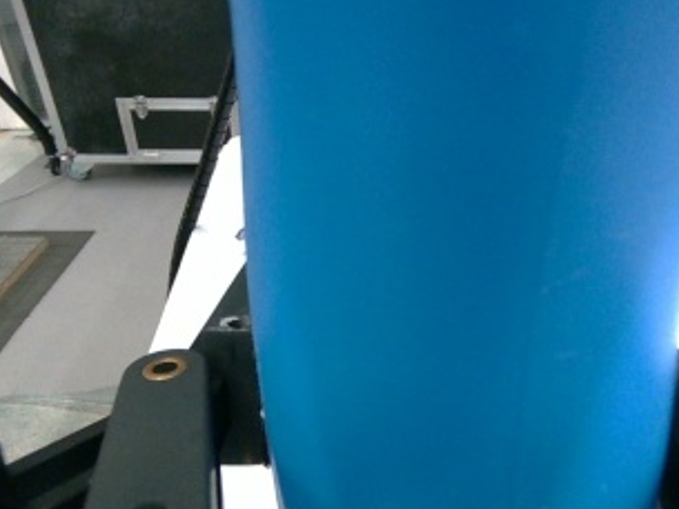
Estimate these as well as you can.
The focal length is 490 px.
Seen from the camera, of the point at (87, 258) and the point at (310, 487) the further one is the point at (87, 258).
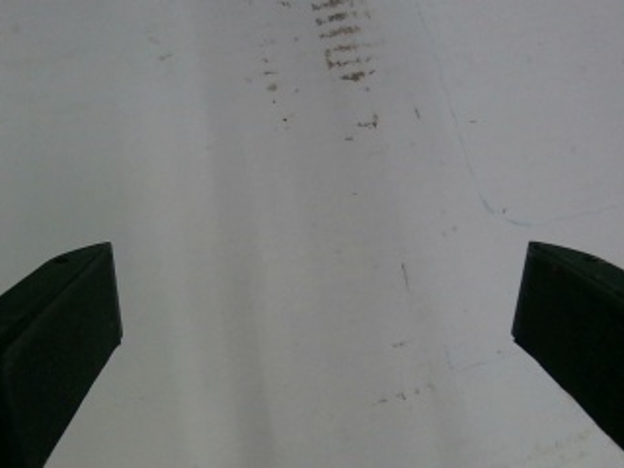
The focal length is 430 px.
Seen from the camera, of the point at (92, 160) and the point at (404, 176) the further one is the point at (404, 176).
